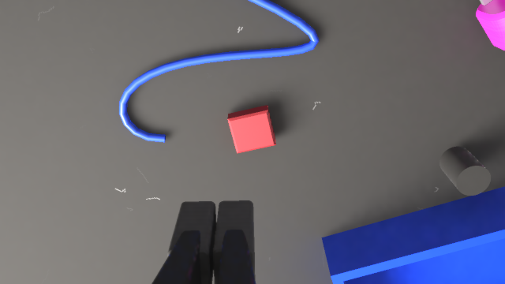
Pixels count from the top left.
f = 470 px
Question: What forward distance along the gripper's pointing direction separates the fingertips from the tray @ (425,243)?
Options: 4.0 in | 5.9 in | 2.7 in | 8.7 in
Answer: 5.9 in

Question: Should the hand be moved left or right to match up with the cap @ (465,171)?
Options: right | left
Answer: right

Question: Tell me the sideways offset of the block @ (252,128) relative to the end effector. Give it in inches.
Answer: Right: 0.5 in.

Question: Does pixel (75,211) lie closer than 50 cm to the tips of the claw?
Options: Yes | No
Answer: Yes

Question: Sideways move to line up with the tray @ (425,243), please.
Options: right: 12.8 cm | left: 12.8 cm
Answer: right: 12.8 cm

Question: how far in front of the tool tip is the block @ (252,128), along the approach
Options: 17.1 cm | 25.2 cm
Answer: 17.1 cm

